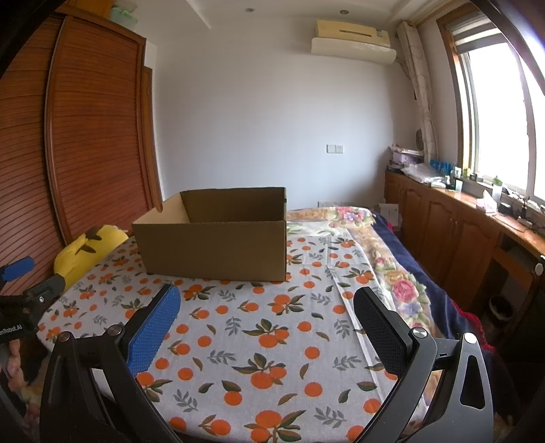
Could you estimate how far the spot at (260, 386) is from the camera? Approximately 19.3 centimetres.
Could you estimate how far the spot at (169, 355) is from the camera? Approximately 22.8 centimetres.
Could you estimate how far the spot at (310, 55) is from the camera? Approximately 157.7 centimetres.
Could you estimate how far the spot at (213, 346) is from the camera? Approximately 25.0 centimetres.
